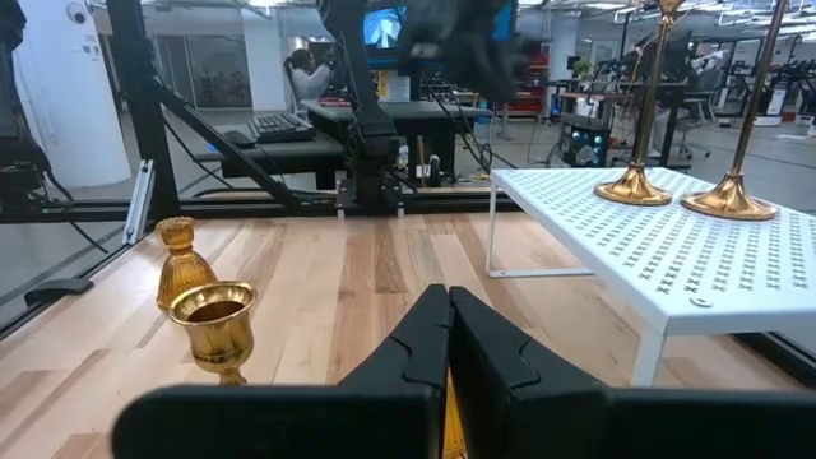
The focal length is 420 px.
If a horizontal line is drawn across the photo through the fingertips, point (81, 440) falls below it.
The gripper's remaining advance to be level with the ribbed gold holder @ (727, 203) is 0.223 metres.
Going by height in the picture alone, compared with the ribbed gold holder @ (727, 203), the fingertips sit lower.
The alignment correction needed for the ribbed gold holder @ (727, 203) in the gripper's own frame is 0.244 metres to the right and 0.038 metres down.
